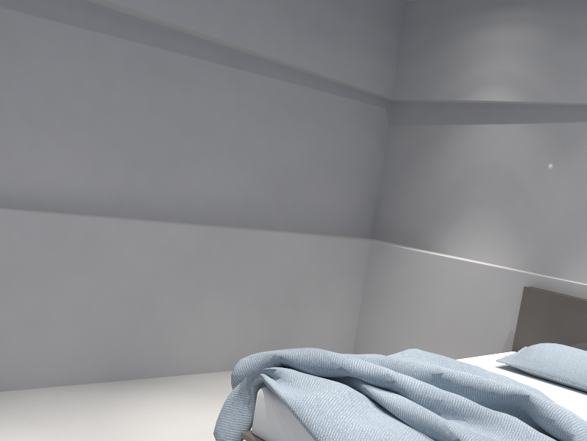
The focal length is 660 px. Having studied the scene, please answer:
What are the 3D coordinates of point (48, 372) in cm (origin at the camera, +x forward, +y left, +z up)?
(347, 126, -79)

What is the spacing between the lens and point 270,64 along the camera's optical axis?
4.31 meters

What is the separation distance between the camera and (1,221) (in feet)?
10.6

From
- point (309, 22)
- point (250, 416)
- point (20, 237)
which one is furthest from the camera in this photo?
point (309, 22)

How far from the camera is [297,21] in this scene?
426 cm

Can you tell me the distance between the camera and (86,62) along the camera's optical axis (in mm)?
3475

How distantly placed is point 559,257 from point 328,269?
154 cm

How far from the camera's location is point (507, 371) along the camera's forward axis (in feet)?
11.4

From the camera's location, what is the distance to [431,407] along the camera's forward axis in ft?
7.92

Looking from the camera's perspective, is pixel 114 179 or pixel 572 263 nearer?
pixel 114 179

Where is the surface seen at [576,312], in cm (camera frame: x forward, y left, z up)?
(381, -165, -54)

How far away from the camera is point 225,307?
4.14 meters

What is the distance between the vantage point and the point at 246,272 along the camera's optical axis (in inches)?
165

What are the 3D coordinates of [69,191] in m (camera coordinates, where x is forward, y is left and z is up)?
(3.52, 1.17, 0.15)

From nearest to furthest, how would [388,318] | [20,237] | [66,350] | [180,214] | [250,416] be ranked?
[250,416] < [20,237] < [66,350] < [180,214] < [388,318]

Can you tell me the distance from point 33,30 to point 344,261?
252cm

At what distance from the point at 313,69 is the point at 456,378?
2.50m

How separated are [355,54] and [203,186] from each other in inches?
59.7

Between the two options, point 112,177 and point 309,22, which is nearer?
point 112,177

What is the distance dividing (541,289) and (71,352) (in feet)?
9.06

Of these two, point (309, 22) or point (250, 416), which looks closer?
point (250, 416)

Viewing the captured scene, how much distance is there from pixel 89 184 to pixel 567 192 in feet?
9.43

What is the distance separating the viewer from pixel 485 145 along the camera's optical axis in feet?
15.0
